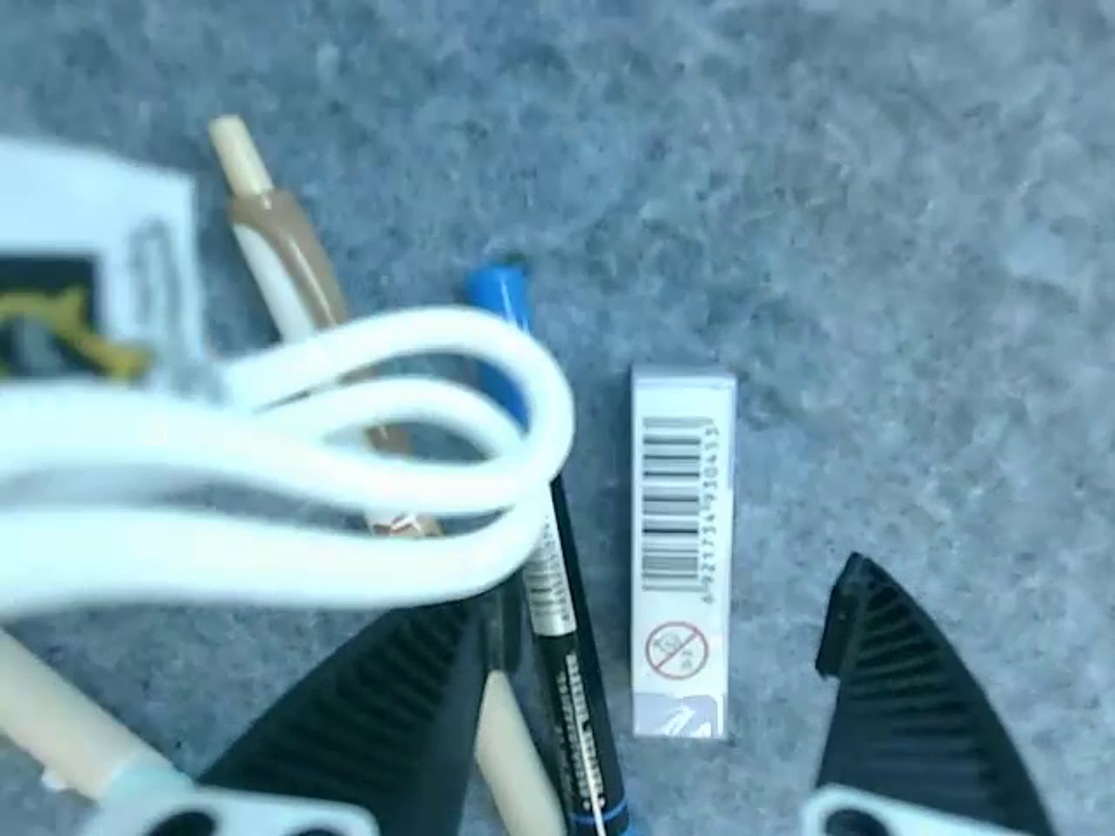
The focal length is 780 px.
Query: Which way, right or left in the camera view, would the black pen located at (572,697) need to slide to close the horizontal gap with the beige pen located at (288,260)?
Options: left | right
Result: left
Query: If the gripper ignored the item closer to the image's bottom edge, which of the black pen located at (572,697) or the beige pen located at (288,260) would it pick?
Options: the beige pen | the black pen
Result: the beige pen
Query: To grab the black pen located at (572,697) from the side while staying clear of the beige pen located at (288,260), approach from its right or left side, camera's view?
Options: right | left
Result: right
